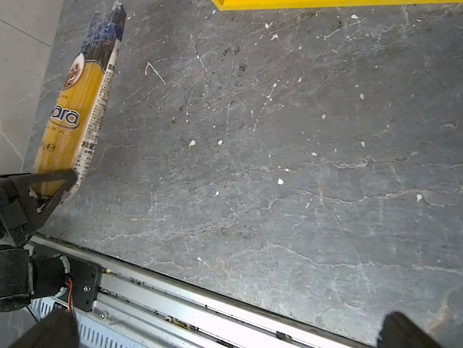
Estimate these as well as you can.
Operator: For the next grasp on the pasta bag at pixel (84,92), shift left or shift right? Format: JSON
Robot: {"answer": "left"}
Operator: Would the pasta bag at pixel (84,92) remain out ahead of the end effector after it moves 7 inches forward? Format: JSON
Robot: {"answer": true}
